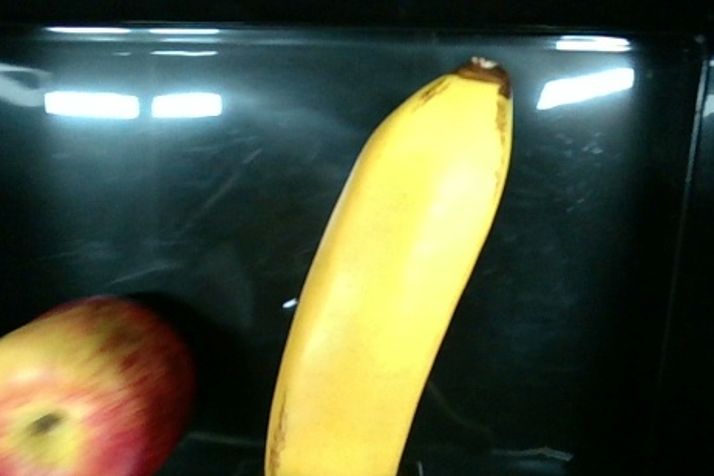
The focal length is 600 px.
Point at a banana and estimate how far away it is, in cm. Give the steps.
Position in the image: (411, 220)
Endpoints: (291, 330), (430, 367)
Apparent size = √((430 - 291)² + (367 - 330)²) = 144 px
True size ≈ 3.1 cm
Depth = focal length · true size / apparent size = 600 · 3.1 / 144 = 12.9 cm
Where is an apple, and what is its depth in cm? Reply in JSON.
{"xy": [74, 407], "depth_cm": 18.8}
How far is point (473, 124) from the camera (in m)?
0.12
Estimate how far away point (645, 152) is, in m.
0.21
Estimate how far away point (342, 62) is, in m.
0.22
